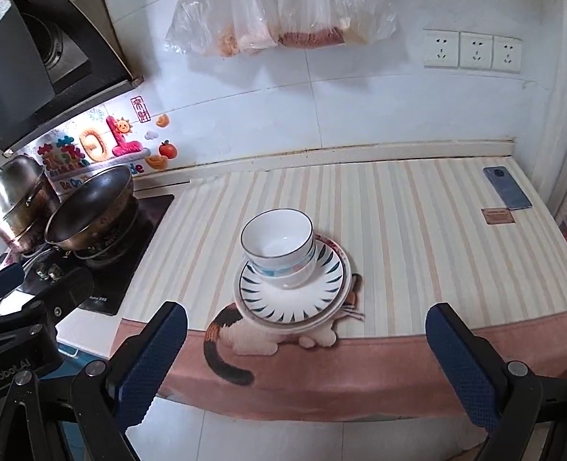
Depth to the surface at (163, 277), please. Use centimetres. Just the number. 60.7
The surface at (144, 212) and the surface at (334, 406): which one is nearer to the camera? surface at (334, 406)
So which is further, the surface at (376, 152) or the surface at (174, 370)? surface at (376, 152)
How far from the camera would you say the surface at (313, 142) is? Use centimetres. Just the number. 72.5
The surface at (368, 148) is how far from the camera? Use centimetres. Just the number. 70.5
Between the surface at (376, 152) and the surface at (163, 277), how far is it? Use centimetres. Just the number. 58.9
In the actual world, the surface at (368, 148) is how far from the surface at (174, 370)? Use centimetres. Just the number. 65.6
